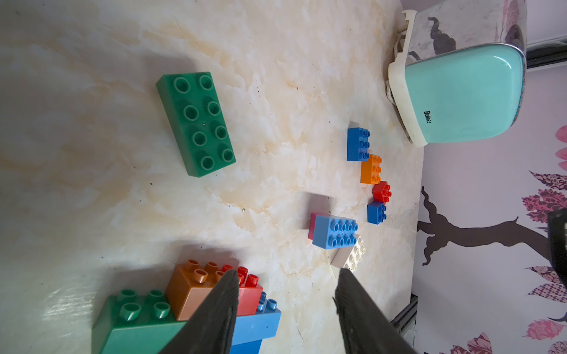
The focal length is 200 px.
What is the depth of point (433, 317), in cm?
63.8
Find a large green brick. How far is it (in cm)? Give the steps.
Pixel: (187, 92)
Opposite edges: (172, 129), (221, 111)
Size in the image = √((221 - 172)² + (129 - 111)²) = 52 px
Physical size ≈ 3.4 cm
Distance = focal length × physical size / size in the image = 200 × 3.4 / 52 = 13.1 cm
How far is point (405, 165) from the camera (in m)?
0.522
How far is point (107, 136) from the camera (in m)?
0.115
